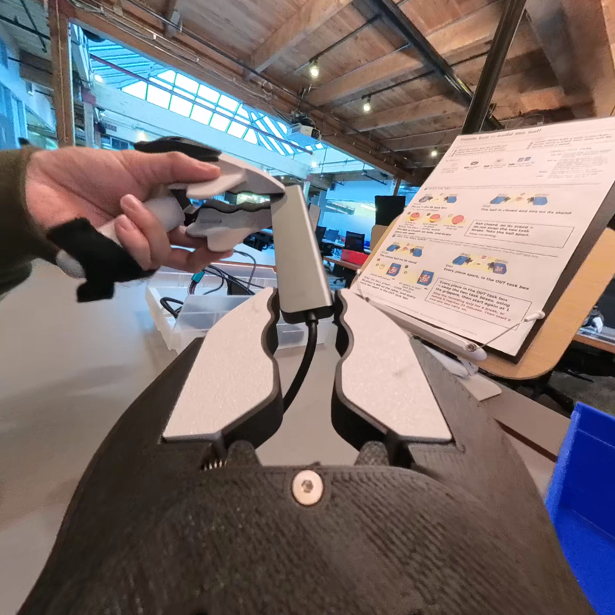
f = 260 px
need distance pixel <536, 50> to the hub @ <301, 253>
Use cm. ~494.5cm
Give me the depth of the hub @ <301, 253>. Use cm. ~16.0cm
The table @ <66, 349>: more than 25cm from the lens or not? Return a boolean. true
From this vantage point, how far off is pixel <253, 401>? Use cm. ~7.1cm
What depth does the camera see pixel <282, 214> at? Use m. ~0.194m
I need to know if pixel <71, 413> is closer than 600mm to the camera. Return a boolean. true
